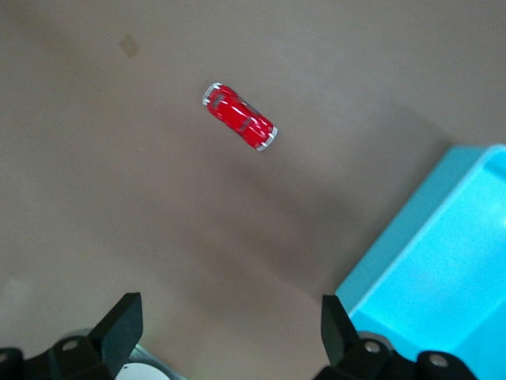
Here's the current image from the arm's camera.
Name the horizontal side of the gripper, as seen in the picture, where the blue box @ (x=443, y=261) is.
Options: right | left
right
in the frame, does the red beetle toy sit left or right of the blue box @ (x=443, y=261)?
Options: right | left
left
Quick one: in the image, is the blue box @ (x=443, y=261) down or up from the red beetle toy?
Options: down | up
down
